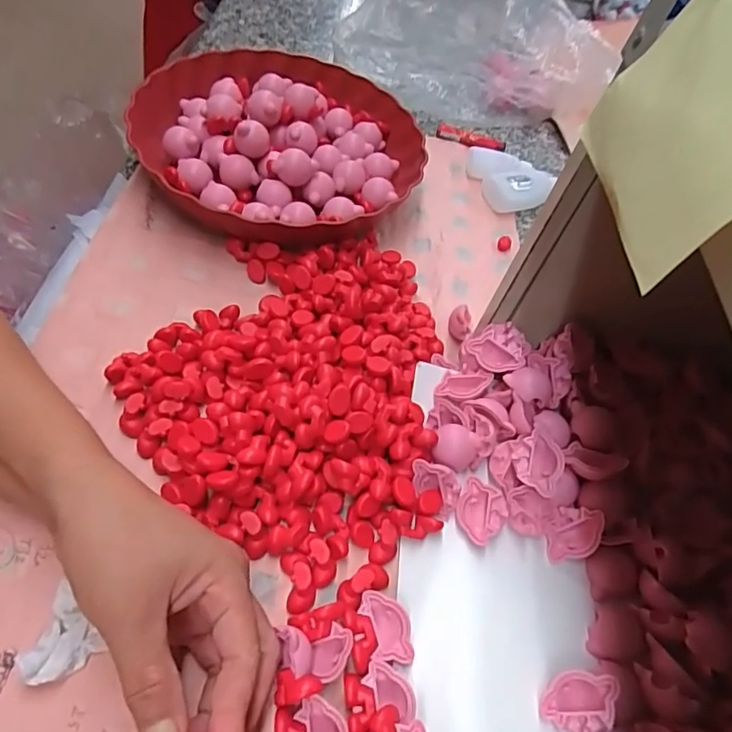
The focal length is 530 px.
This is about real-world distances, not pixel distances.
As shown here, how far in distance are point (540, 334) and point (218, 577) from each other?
26.5cm

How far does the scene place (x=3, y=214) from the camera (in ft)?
3.61

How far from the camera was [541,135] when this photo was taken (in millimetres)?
612

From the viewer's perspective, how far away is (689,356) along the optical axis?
0.35m

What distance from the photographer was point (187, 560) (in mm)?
235

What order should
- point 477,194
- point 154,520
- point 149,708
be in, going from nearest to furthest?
point 149,708 < point 154,520 < point 477,194

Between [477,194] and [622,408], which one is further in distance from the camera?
[477,194]

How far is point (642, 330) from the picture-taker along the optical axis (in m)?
0.36

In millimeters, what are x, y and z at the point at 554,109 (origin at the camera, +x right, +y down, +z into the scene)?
(214, -291, 607)

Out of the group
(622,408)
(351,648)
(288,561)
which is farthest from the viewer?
(622,408)

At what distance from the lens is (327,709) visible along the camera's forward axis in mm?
254

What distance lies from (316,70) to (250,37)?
17.0 cm

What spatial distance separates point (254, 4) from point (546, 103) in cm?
40.3

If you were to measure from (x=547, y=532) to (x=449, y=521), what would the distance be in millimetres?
57

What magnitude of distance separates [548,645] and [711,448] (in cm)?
16.3

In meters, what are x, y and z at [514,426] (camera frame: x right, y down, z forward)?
(0.092, 0.038, 0.331)

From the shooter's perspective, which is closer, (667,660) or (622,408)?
(667,660)

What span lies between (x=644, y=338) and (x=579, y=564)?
0.16 meters

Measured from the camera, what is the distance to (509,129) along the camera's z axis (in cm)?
60.2

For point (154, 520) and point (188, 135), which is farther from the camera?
point (188, 135)

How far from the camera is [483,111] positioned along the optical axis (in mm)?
595

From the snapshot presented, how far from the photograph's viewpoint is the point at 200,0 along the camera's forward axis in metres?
1.28

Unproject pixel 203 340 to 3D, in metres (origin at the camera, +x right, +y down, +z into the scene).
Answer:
(-0.109, -0.017, 0.359)
